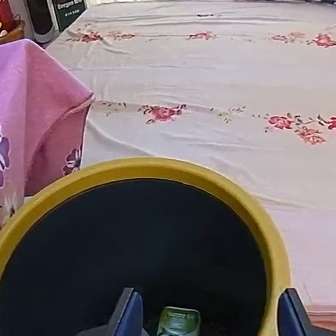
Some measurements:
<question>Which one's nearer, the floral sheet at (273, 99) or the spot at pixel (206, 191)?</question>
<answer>The spot at pixel (206, 191)</answer>
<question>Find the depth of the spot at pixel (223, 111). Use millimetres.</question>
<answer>1216 millimetres</answer>
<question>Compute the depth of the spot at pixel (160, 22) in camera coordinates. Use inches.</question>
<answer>76.3 inches</answer>
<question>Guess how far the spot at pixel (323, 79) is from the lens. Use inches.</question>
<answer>52.0 inches</answer>
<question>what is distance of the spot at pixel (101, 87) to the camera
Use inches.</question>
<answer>56.6 inches</answer>
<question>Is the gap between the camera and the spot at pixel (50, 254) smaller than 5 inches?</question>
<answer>Nope</answer>
